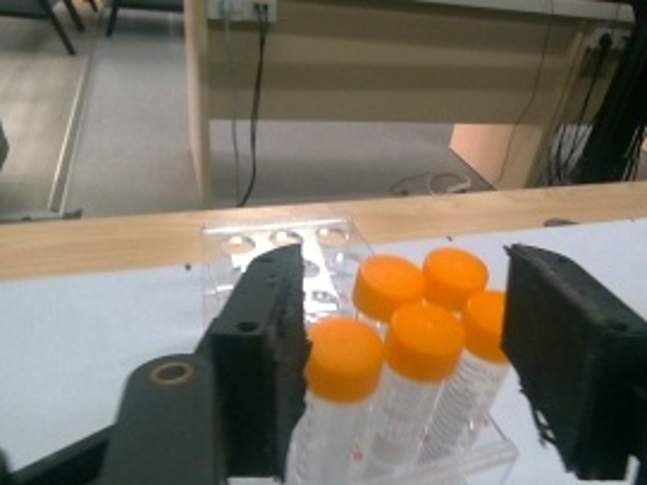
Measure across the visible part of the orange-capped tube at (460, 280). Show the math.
Actual size ~ 2.0 cm
Edge pixels: (423, 268), (484, 288)
Size in pixels = sqrt((484 - 423)**2 + (288 - 268)**2) = 64 px
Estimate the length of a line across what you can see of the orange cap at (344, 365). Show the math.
Actual size ~ 2.2 cm
Edge pixels: (344, 318), (344, 402)
Size in pixels = 402 - 318 = 84 px
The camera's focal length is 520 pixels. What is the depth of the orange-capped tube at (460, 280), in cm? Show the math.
Depth = focal length * actual size / size in pixels = 520 * 2.0 / 64 = 16.2 cm
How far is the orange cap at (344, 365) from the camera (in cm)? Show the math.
Depth = focal length * actual size / size in pixels = 520 * 2.2 / 84 = 13.6 cm
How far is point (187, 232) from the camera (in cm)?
40.6
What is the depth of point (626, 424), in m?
0.075
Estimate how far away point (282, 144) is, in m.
2.183
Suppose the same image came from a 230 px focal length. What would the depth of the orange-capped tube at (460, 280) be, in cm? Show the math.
Depth = focal length * actual size / size in pixels = 230 * 2.0 / 64 = 7.2 cm
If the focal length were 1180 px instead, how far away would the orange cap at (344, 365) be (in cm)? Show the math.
Depth = focal length * actual size / size in pixels = 1180 * 2.2 / 84 = 30.9 cm
